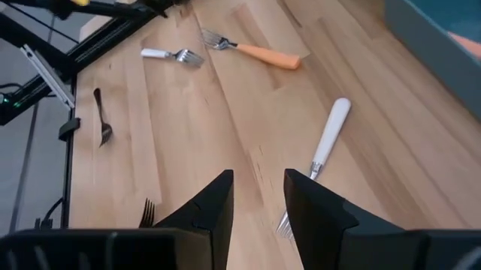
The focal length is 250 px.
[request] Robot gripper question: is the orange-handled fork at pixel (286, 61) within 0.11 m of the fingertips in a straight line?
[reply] no
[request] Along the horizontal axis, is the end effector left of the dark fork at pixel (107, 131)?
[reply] no
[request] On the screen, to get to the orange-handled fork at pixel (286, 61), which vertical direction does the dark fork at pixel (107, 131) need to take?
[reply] up
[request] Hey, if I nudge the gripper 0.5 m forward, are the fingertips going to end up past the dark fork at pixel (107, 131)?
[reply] yes
